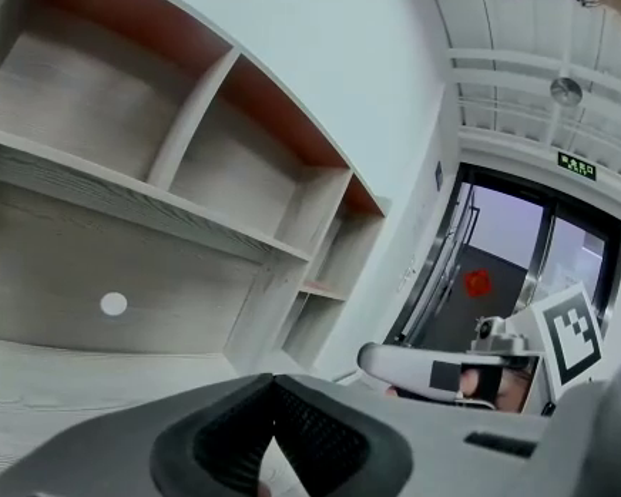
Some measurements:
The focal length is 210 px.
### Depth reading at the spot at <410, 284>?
202 cm

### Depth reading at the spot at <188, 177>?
34 cm

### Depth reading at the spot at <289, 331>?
72 cm

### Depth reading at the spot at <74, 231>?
21 cm

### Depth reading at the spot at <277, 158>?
47 cm

